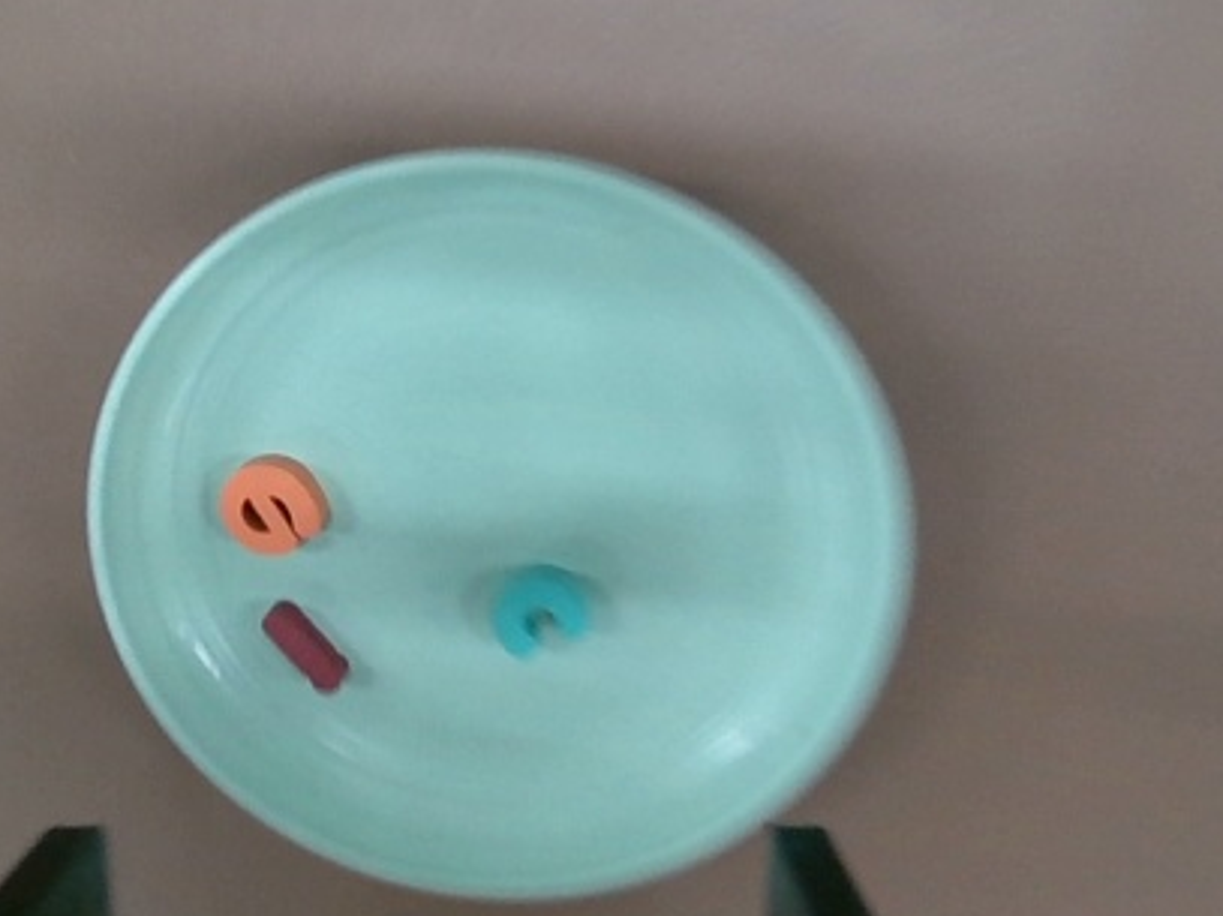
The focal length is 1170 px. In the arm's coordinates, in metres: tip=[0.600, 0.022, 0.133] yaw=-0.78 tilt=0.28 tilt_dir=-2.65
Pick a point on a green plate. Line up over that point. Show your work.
Green plate: at (527, 358)
Spot straight below the gripper: (519, 465)
Offset right in the picture ≈ 0.002 m
Offset up in the picture ≈ 0.028 m
Picture right, in the arm's axes = (cos(yaw), sin(yaw)) = (cos(-0.78), sin(-0.78)) = (0.711, -0.703)
Picture up, in the arm's axes = (-sin(yaw), cos(yaw)) = (0.703, 0.711)
Move = offset right × picture right + offset up × picture up = 0.002 × (0.711, -0.703) + 0.028 × (0.703, 0.711) = (0.021, 0.019) m
Goal = tip + move = (0.600, 0.022) + (0.021, 0.019) = (0.621, 0.041) m
Distance to move = √(0.021² + 0.019²) = 0.028 m
Lined up to begin with (within 0.02 m)? 0.028 ≥ 0.02, so no
